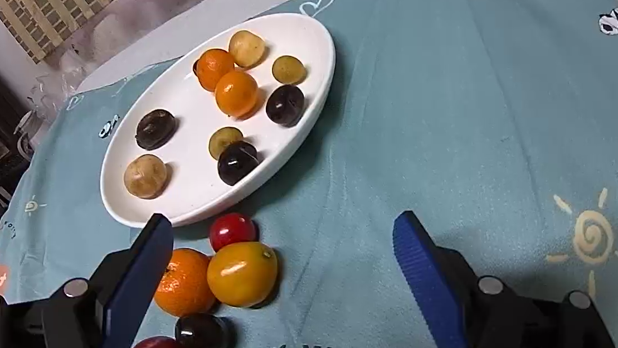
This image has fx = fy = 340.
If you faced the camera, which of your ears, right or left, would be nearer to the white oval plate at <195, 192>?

right

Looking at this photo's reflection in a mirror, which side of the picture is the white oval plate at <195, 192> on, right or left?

right

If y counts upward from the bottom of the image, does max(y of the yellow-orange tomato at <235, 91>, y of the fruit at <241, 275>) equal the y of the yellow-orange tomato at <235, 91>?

yes

